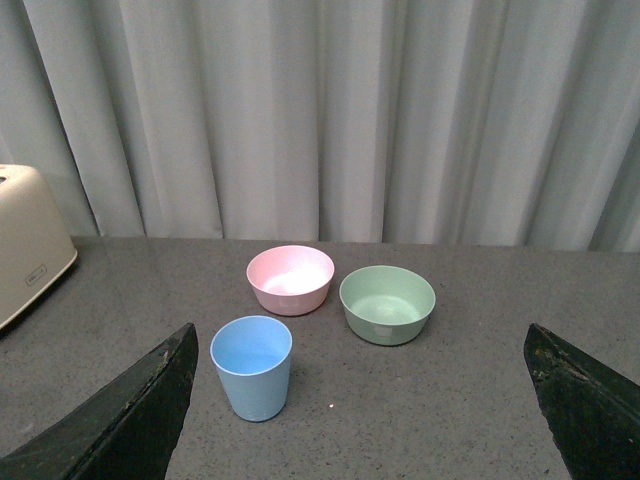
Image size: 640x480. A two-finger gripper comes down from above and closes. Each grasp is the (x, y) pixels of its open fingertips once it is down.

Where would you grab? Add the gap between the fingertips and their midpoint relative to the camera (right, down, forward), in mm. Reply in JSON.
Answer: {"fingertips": [[207, 372], [299, 356]], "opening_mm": 90, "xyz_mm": [-65, 117, 390]}

